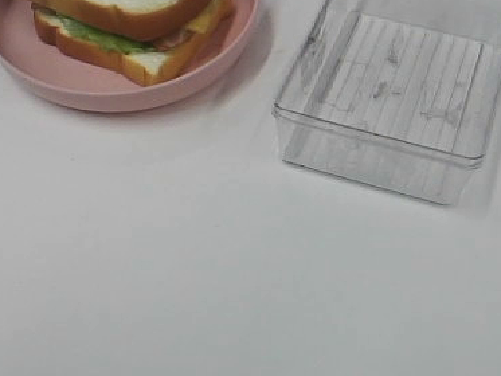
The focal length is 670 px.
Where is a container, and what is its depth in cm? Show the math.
Position in the image: (387, 98)
Endpoints: (301, 51), (496, 101)
Span in pixels = sqrt((496 - 301)^2 + (101 - 51)^2) = 201 px
Actual span ≈ 14.7 cm
Distance = focal length * actual span / span in pixels = 670 * 14.7 / 201 = 49.0 cm
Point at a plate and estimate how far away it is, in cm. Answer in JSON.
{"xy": [59, 78], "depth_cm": 48.8}
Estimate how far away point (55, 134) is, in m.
0.468
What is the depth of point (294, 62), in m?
0.440
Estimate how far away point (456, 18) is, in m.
0.521
